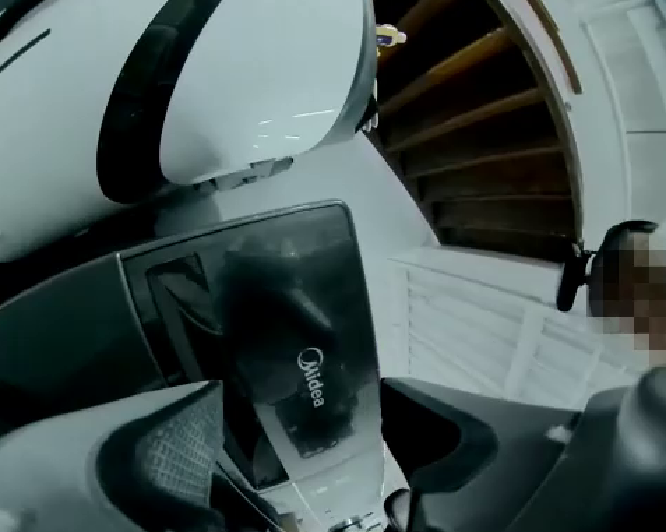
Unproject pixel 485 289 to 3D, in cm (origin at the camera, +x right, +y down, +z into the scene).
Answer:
(126.6, 18.0, 158.9)

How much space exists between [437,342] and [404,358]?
0.888m

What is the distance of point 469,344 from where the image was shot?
6.841ft

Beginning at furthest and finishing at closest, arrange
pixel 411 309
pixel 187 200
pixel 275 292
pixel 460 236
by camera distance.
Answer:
pixel 411 309, pixel 460 236, pixel 187 200, pixel 275 292

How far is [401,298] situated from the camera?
3069 mm

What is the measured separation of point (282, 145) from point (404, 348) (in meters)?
3.468

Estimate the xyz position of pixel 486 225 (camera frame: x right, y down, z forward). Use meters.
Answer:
(1.188, -0.319, 1.477)

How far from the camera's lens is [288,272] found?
11.2cm

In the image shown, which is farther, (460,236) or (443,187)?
(460,236)

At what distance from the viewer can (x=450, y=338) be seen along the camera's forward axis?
7.726ft

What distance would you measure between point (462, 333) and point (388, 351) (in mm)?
1574

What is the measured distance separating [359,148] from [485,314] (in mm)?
1925

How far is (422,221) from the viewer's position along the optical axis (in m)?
1.986

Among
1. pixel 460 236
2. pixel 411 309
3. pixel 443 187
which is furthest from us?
pixel 411 309

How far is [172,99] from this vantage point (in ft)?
0.583

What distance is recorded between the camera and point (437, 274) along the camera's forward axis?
6.772 ft

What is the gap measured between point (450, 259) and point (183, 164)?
6.808 ft

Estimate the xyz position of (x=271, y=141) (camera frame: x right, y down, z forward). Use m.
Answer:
(-0.104, -0.226, 0.340)

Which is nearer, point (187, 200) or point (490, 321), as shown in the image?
point (187, 200)

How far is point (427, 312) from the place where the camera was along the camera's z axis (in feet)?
8.737

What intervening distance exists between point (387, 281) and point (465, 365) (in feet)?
5.098

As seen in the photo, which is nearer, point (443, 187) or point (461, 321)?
point (443, 187)

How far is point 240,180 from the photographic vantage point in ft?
3.439
